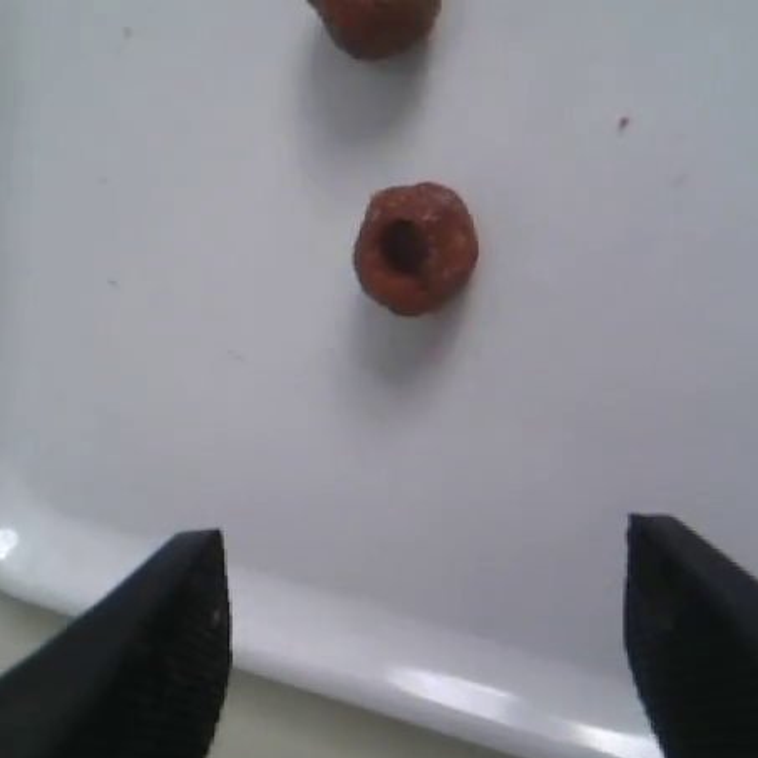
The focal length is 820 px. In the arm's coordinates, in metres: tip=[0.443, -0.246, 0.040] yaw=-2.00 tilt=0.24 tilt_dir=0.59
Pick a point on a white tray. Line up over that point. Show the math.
White tray: pixel (700, 333)
Going straight down, the gripper lands at: (475, 451)
Error right in the image ~ 0.043 m
Error up in the image ~ 0.027 m
Image right, in the arm's axes = (cos(yaw), sin(yaw)) = (cos(-2.00), sin(-2.00)) = (-0.416, -0.909)
Image up, in the arm's axes = (-sin(yaw), cos(yaw)) = (0.909, -0.416)
Move = error right * image right + error up * image up = 0.043 * (-0.416, -0.909) + 0.027 * (0.909, -0.416) = (0.007, -0.050) m
New position = tip + move = (0.443, -0.246) + (0.007, -0.050) = (0.450, -0.296) m
Distance to move = sqrt(0.007**2 + (-0.050)**2) = 0.050 m
Lined up before moving (within 0.02 m)? 0.050 >= 0.02, so no
